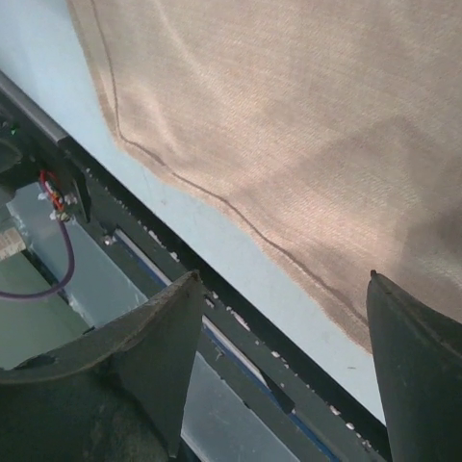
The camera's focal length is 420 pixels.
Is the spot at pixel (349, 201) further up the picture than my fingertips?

Yes.

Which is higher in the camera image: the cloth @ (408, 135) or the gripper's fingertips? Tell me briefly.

The cloth @ (408, 135) is higher in the camera image.

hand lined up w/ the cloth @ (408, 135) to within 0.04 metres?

No.

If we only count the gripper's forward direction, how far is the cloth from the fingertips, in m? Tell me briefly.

The cloth: 0.024 metres.

